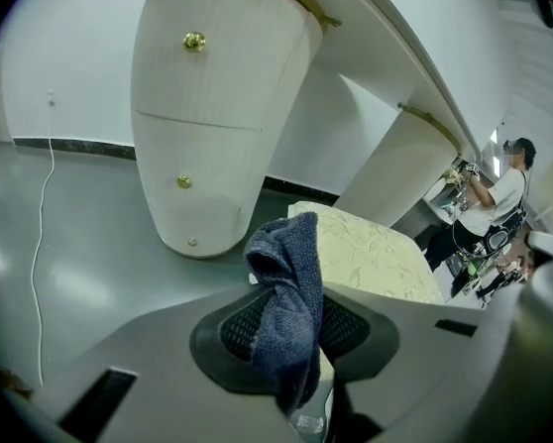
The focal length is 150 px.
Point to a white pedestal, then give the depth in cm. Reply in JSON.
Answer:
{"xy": [213, 109], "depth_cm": 18.2}

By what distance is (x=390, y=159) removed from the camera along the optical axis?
0.423 meters

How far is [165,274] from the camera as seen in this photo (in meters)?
0.460

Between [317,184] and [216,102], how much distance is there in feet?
2.892

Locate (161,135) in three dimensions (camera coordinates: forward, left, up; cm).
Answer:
(19.3, 19.4, 13.7)

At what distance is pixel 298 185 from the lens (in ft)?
3.168

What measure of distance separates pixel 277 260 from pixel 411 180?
58.9 cm

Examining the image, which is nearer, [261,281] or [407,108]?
[261,281]

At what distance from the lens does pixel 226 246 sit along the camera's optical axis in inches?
21.37

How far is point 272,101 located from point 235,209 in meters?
0.283

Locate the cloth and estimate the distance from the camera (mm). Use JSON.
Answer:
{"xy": [286, 306], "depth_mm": 82}

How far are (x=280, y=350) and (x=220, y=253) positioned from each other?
532 millimetres

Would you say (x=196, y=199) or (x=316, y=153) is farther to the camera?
(x=316, y=153)

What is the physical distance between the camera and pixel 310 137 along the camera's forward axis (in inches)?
28.37

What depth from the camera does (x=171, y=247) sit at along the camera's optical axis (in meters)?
0.492

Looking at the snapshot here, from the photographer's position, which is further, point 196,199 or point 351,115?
point 351,115

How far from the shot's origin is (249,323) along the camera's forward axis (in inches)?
2.95

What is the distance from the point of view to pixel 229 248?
57.6 cm

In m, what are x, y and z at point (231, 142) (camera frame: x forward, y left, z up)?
(0.243, 0.083, 0.140)
